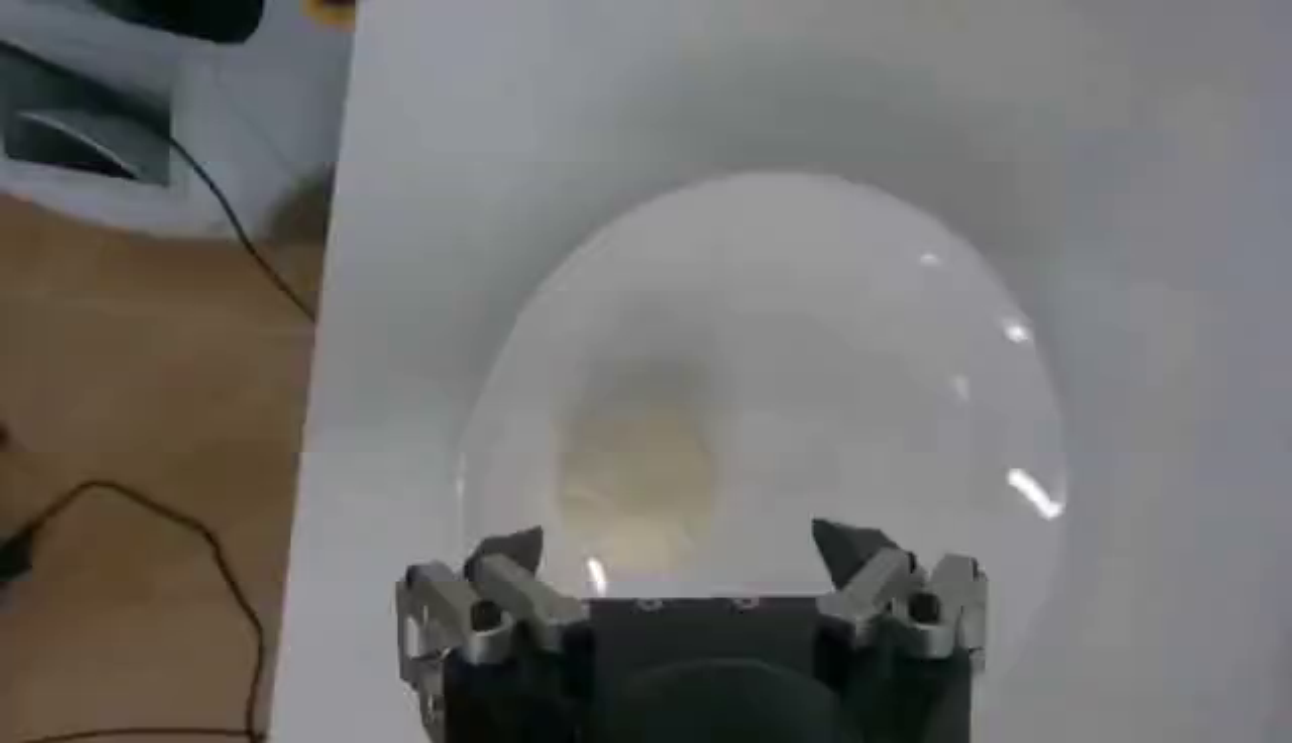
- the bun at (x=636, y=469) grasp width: 76 mm
